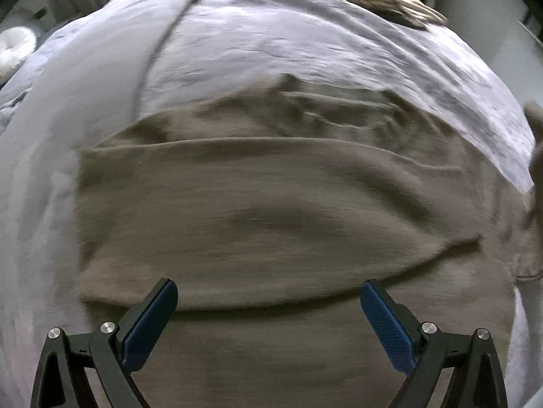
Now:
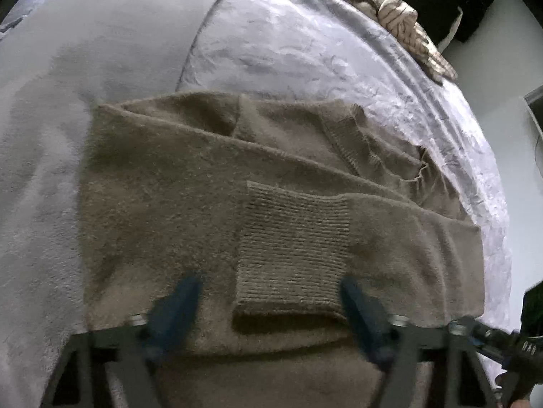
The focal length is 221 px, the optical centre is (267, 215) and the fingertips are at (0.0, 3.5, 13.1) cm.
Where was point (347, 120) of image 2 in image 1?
[269, 91]
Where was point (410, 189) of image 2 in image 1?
[375, 134]
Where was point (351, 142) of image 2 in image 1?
[278, 109]
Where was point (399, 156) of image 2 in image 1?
[353, 105]
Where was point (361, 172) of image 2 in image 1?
[293, 132]
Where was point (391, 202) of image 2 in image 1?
[326, 151]
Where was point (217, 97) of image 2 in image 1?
[154, 117]
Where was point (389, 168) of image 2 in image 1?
[335, 121]
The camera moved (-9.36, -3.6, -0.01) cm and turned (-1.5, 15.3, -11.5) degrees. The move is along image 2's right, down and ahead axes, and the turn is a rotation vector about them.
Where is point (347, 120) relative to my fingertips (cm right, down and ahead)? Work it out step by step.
Match in image 1: (269, 91)
Lens distortion: large, but it has little effect on this depth
Corrected for the turn = (269, 91) rotated by (1.5, -15.3, 11.5) degrees = (235, 78)
Shift in x = 235 - 347 = -112 px
Pixels from centre = 235 - 267 = -32 px
Depth = (focal length * move right - pixels from centre * move ahead) / shift = (221 * (-9.36) - (-32) * (-0.01)) / (-112) = (-2068.56 - 0.32) / (-112) = -2068.88 / (-112) = 18.5 cm
Right of the camera ≈ 7.6 cm
Down from the camera ≈ -8.9 cm
From the fingertips = (right, down, depth) - fingertips = (7.6, -8.9, 18.5) - (0.0, 3.5, 13.1) = (7.6, -12.4, 5.4) cm
Is that point where the fingertips would close? no
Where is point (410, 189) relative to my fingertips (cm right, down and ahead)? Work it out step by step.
Match in image 1: (375, 134)
Lens distortion: too large to triangulate
Depth by eye ≈ 20.2 cm
Right of the camera ≈ 15.6 cm
Down from the camera ≈ -2.8 cm
From the fingertips = (right, down, depth) - fingertips = (15.6, -2.8, 20.2) - (0.0, 3.5, 13.1) = (15.6, -6.3, 7.1) cm
Is that point where the fingertips would close? no
